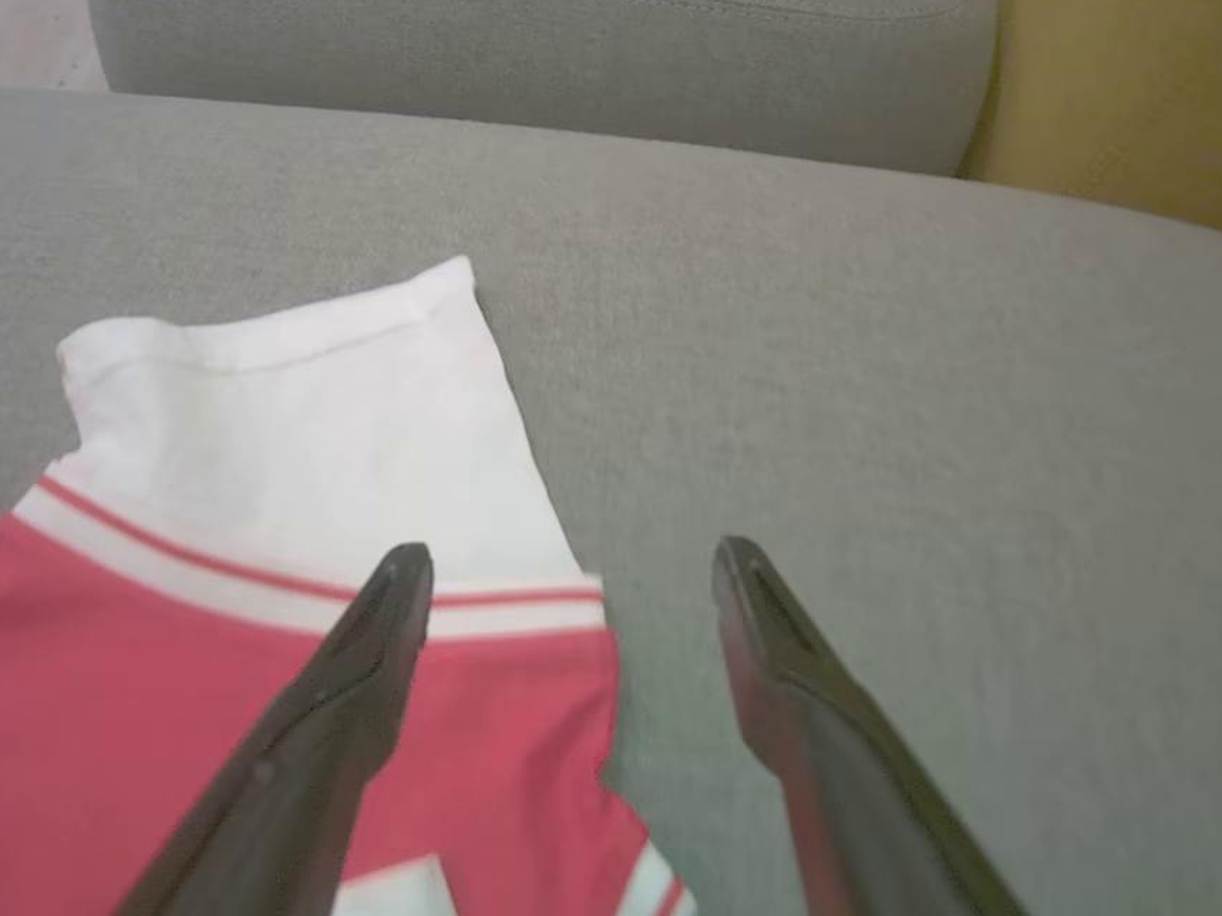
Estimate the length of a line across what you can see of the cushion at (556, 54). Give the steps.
Actual size ≈ 53.4 cm
Edge pixels: (101, 54), (990, 54)
Apparent size = 990 − 101 = 889 px
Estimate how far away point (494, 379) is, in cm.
22.4
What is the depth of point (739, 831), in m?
0.175
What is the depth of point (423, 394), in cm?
22.1
